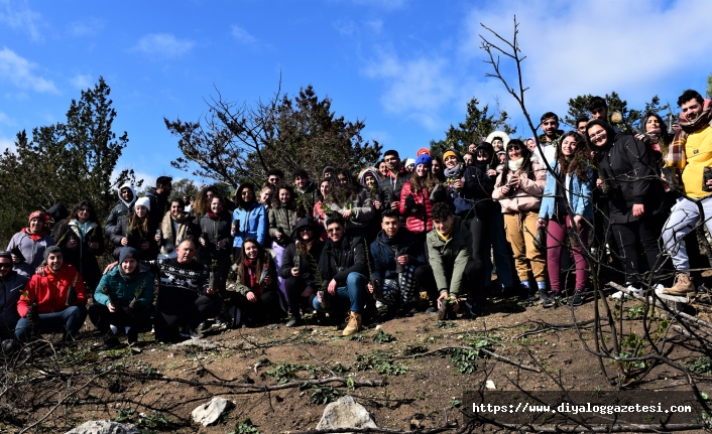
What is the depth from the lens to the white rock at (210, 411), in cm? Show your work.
Opposite edges: (193, 421), (231, 400)
Real size across the view ≈ 35.0 cm
Size in pixels = √((231 − 193)² + (421 − 400)²) = 43 px
Focal length ≈ 560 px
Distance from the camera = focal length × real size / size in pixels = 560 × 35.0 / 43 = 455.8 cm
